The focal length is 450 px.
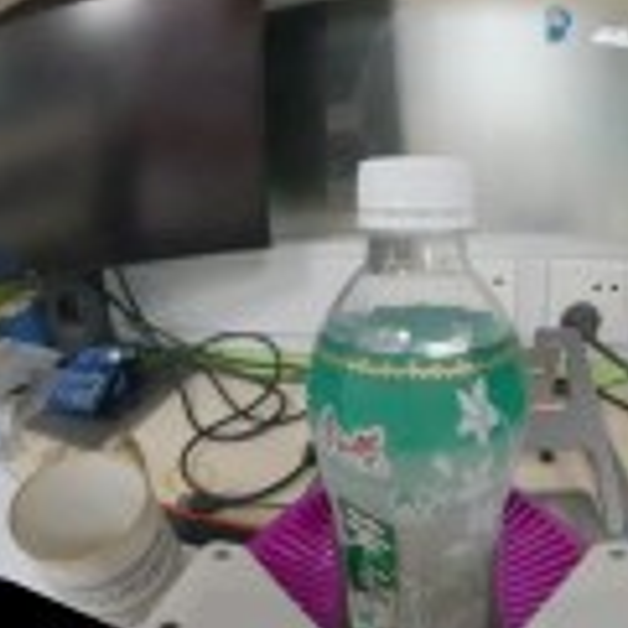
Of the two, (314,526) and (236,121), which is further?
(236,121)

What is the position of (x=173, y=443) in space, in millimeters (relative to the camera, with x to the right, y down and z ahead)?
(-133, 117, 394)

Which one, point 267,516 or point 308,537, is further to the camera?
point 267,516

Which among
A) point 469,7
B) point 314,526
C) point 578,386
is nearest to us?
point 314,526

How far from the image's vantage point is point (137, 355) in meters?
0.476

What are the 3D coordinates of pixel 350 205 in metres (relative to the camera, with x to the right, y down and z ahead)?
(0.034, -0.108, 0.443)

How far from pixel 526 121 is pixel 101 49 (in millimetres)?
418

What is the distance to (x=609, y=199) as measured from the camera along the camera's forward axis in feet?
1.141

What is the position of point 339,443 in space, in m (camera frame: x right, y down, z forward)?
(0.005, 0.029, 0.098)

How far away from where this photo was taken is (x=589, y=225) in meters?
0.364

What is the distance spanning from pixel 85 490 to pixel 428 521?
0.206 m

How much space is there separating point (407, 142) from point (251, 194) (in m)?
0.154

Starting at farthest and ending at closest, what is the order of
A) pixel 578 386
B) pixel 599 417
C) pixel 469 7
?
pixel 469 7
pixel 578 386
pixel 599 417

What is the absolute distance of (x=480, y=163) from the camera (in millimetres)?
385

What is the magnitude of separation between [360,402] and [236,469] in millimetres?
288

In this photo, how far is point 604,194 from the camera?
1.144ft

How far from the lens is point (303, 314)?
0.467m

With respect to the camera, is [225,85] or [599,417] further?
[225,85]

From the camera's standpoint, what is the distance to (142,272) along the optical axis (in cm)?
52.4

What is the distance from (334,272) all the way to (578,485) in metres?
0.288

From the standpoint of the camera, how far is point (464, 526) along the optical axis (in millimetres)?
97

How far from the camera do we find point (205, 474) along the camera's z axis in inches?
13.70

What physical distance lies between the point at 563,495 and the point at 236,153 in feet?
1.216
